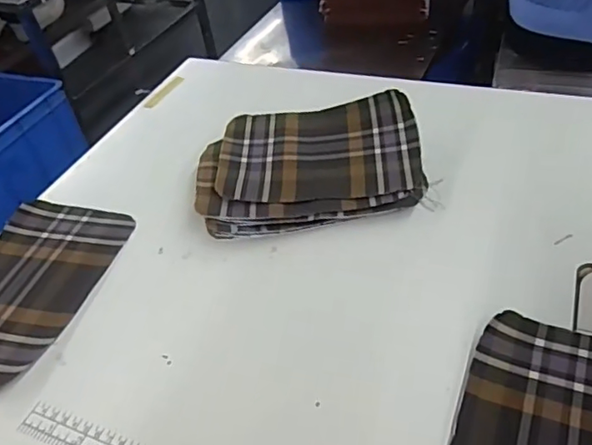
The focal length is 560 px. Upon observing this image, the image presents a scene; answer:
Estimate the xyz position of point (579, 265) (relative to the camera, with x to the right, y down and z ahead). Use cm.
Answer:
(22.2, 3.3, 43.1)

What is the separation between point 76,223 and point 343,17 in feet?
3.272

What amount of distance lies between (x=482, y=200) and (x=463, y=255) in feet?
0.223

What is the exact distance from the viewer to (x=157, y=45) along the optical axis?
2223 millimetres

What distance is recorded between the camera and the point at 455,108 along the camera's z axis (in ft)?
1.976

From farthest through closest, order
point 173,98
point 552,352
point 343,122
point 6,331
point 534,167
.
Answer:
point 173,98 → point 343,122 → point 534,167 → point 6,331 → point 552,352

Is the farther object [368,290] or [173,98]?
[173,98]

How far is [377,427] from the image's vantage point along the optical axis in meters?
0.367

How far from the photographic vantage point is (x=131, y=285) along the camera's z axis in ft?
1.584

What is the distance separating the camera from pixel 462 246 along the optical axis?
0.465 m

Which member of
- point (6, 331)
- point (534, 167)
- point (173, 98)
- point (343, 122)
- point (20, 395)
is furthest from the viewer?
point (173, 98)

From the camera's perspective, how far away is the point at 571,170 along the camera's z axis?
1.670ft

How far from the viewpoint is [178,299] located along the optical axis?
46.8 cm

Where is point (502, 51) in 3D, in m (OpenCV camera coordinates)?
(0.462, -0.382, 1.217)

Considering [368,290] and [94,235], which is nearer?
[368,290]

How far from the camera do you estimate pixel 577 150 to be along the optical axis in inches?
20.84

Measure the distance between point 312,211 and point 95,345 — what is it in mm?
208

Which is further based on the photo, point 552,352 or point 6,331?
point 6,331

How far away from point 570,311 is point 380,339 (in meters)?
0.139

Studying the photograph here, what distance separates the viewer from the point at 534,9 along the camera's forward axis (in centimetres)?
103.7

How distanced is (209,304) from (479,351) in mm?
211

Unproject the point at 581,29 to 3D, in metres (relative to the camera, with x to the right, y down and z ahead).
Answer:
(0.527, -0.355, 0.998)

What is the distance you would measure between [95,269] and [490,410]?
0.344 m
